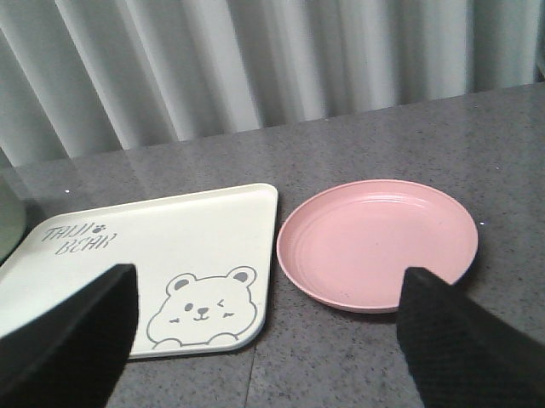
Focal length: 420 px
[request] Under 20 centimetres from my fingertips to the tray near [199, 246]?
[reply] no
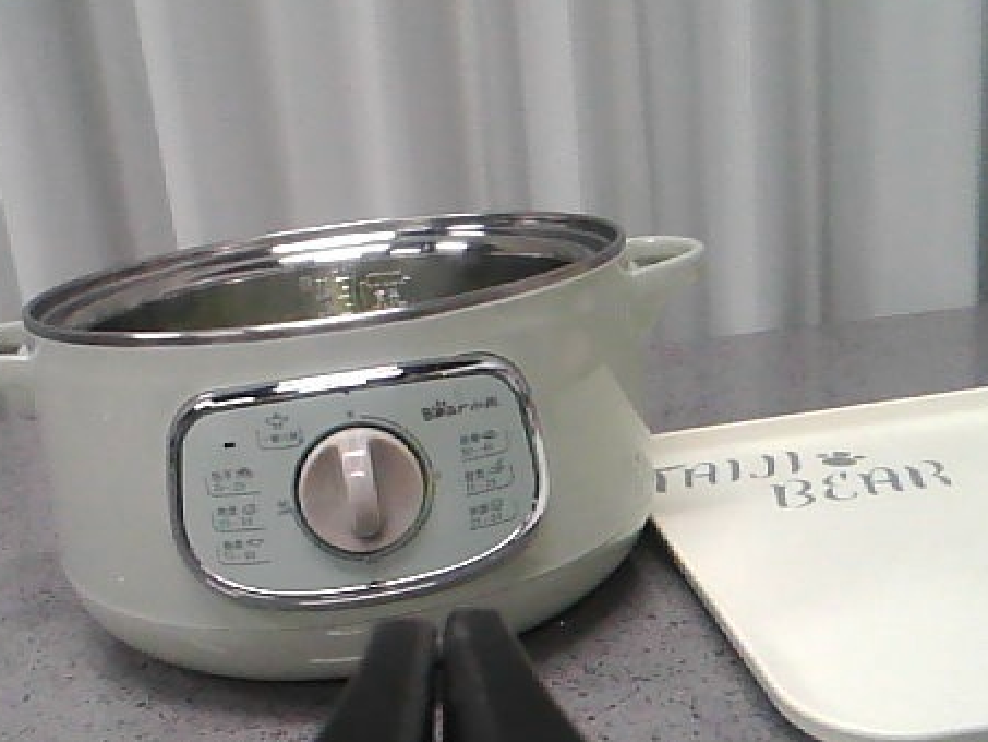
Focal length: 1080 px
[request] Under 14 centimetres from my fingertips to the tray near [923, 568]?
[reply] no
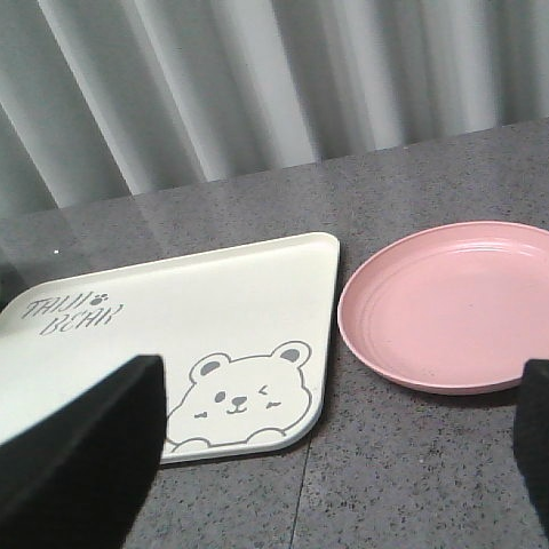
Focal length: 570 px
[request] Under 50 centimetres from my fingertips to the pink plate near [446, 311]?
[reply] yes
